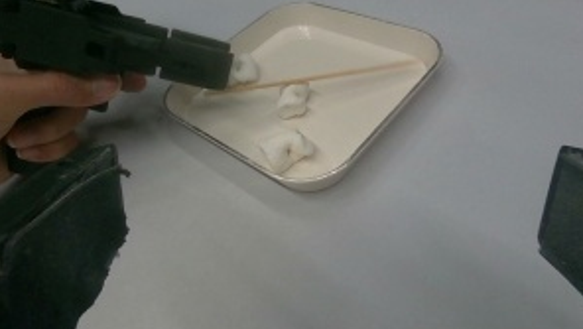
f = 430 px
Q1. Distance between the surface at column 213, row 231 and the surface at column 166, row 166 please
A1. 65 mm

Q2. how far the surface at column 487, row 235 from the surface at column 132, row 168
A2. 212 mm

Q3. does the surface at column 487, row 235 exceed 300 mm in distance from the camera
Reply YES or NO.
A3. NO

Q4. Does the camera see the surface at column 166, row 166 at a greater distance than the surface at column 434, row 24? Reply YES or NO.
A4. NO

Q5. What is the distance between the camera and the surface at column 132, row 168?
A5. 279 mm

Q6. What margin of depth does the surface at column 426, row 62 have over the surface at column 8, row 48?
A6. 68 mm

